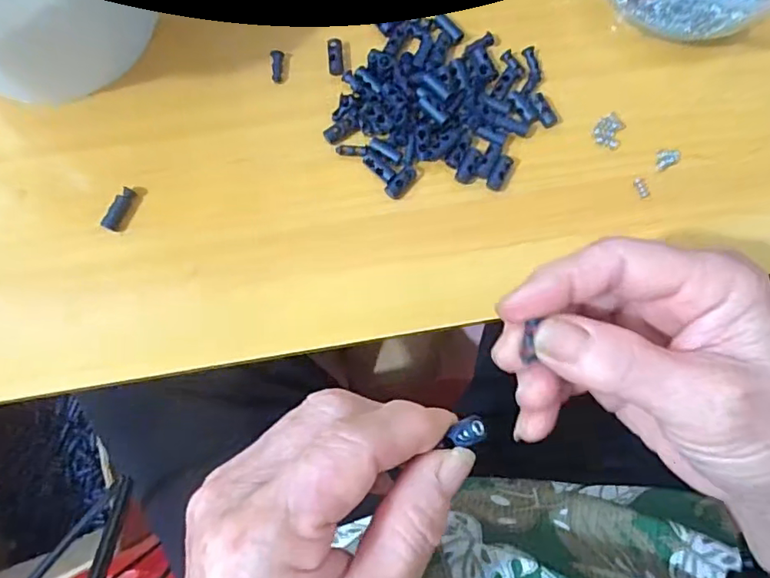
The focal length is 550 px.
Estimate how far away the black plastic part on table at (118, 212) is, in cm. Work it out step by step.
Edges: (130, 188), (108, 230)
Real size ≈ 2.4 cm
Apparent size = √((130 - 108)² + (230 - 188)²) = 47 px
Depth = focal length × real size / apparent size = 550 × 2.4 / 47 = 28.1 cm
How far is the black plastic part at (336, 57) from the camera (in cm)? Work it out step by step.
Edges: (334, 38), (337, 76)
Real size ≈ 2.1 cm
Apparent size = √((337 - 334)² + (76 - 38)²) = 38 px
Depth = focal length × real size / apparent size = 550 × 2.1 / 38 = 30.4 cm
